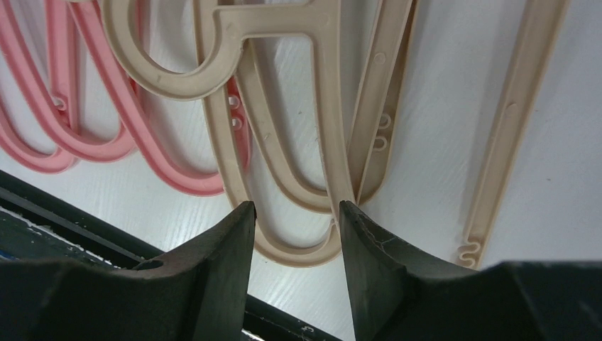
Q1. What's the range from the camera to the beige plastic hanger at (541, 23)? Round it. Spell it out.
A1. Sixteen centimetres.

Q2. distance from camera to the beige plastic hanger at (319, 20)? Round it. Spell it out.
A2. Fifteen centimetres.

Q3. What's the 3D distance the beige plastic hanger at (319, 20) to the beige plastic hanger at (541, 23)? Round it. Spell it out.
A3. Eleven centimetres.

